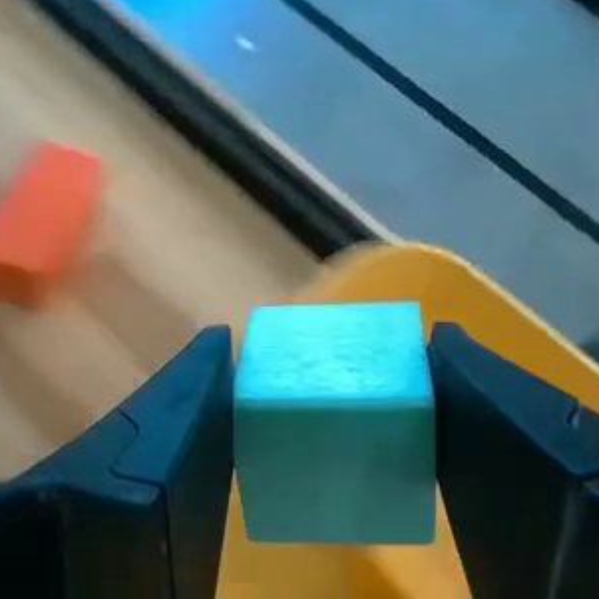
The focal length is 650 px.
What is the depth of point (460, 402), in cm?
8.4
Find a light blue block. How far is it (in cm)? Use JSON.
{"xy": [333, 383], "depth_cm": 9.2}
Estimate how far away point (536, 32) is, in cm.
222.9
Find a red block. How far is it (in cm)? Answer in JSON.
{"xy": [28, 239], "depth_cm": 23.7}
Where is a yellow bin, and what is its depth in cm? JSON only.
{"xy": [408, 271], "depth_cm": 21.3}
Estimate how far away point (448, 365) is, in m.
0.089
